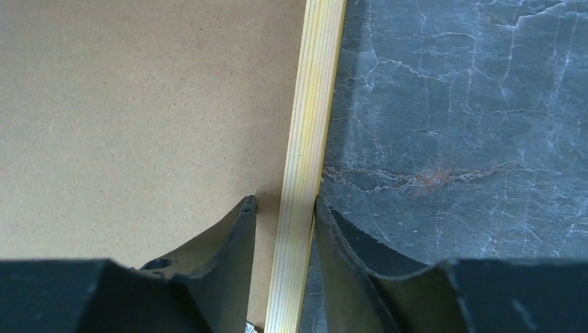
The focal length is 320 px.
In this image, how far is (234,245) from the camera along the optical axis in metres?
0.091

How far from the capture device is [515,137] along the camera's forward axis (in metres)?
0.142

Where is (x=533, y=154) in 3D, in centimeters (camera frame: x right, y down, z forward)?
(10.5, -0.5, 14.2)

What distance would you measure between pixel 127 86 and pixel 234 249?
0.118 meters

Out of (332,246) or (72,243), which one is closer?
(332,246)

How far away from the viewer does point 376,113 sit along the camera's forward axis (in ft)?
0.492

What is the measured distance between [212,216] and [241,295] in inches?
3.28

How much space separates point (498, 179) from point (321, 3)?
0.110 meters

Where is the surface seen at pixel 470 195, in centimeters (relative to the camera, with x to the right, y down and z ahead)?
(8.1, 1.4, 14.8)

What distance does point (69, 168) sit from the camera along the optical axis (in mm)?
174

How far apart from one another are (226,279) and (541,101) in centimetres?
14.9

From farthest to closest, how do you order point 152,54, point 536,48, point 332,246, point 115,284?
point 152,54 > point 536,48 > point 332,246 > point 115,284

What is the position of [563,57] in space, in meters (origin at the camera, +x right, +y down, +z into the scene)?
(0.113, -0.045, 0.135)

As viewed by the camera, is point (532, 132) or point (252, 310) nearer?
point (532, 132)

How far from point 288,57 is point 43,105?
13.2 centimetres

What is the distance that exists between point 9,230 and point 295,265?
172mm

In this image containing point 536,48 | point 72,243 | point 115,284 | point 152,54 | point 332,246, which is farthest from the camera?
point 72,243

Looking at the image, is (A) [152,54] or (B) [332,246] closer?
(B) [332,246]

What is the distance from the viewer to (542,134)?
14.0cm

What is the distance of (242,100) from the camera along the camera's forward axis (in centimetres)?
15.7

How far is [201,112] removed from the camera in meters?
0.160

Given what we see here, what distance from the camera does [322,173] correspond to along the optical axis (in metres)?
0.158

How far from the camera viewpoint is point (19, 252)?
0.187 meters
